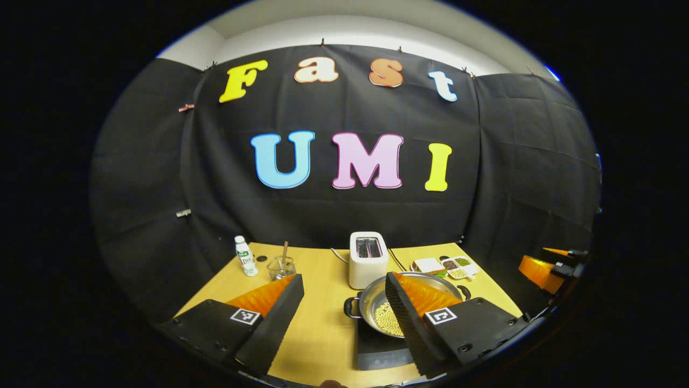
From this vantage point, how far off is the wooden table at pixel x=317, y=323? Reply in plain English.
That's 38.0 centimeters.
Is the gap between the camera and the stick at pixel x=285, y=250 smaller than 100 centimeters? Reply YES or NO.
YES.
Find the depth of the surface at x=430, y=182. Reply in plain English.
That's 88.4 centimeters.
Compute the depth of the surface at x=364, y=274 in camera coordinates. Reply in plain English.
Roughly 50.9 centimeters from the viewpoint.
